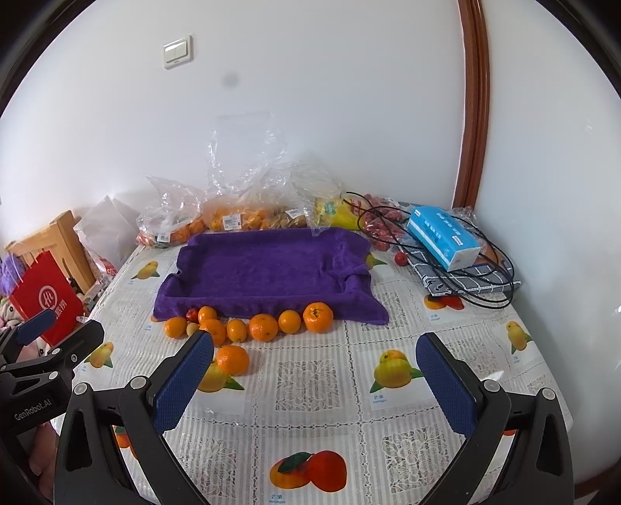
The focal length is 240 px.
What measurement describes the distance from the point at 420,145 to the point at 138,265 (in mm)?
809

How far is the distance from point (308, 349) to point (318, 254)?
21.7 cm

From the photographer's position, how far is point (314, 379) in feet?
0.94

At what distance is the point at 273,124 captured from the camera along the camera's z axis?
45.3cm

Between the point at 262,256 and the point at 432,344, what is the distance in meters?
0.44

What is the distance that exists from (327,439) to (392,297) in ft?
0.84

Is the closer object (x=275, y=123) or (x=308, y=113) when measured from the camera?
(x=275, y=123)

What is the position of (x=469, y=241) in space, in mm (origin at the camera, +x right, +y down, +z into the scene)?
(308, -47, 405)

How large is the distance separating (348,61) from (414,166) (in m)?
0.34

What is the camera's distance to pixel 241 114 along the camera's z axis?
41.5 cm

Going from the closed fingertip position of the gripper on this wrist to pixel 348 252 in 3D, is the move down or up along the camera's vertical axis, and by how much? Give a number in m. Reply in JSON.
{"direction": "up", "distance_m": 0.060}

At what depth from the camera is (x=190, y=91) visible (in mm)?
446

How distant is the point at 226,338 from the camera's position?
32.8 centimetres

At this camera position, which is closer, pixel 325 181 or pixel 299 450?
pixel 299 450

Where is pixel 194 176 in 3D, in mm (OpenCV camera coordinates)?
(-350, -257, 599)

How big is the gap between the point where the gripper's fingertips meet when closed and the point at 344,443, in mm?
186

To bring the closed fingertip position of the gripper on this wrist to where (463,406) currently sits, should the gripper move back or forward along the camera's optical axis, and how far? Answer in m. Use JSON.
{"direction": "back", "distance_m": 0.070}

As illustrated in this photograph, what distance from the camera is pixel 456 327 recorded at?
1.086 feet

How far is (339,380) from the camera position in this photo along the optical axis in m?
0.28

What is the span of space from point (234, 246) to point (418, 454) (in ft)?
1.67

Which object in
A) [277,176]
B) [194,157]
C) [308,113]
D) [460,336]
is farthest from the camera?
[194,157]

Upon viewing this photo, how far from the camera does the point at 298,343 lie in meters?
0.33

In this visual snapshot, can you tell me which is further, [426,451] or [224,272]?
[224,272]

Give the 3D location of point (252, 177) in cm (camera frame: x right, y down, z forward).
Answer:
(-11.4, -15.8, 40.3)

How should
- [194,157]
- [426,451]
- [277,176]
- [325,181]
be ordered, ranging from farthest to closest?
[194,157] → [325,181] → [277,176] → [426,451]

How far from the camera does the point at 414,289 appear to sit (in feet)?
1.32

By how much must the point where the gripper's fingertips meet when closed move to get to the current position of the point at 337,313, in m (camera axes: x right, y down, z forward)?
(0.033, 0.037, 0.228)
